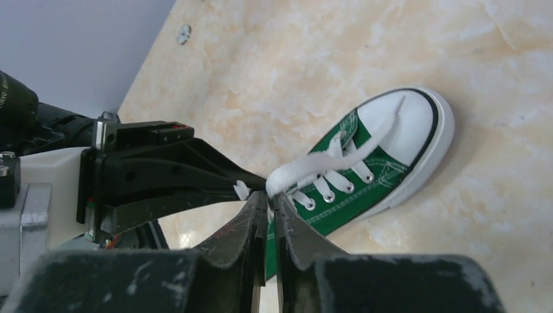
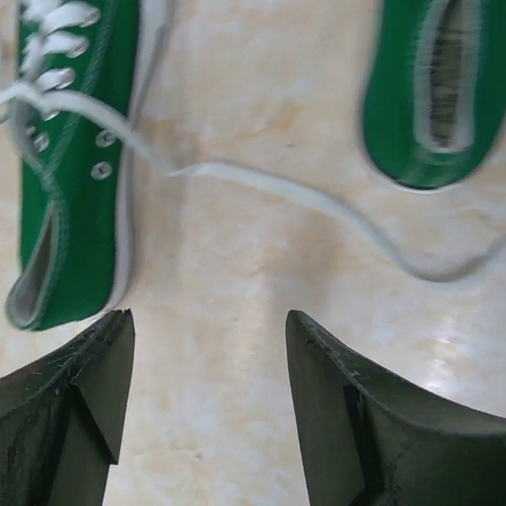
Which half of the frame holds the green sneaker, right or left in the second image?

left

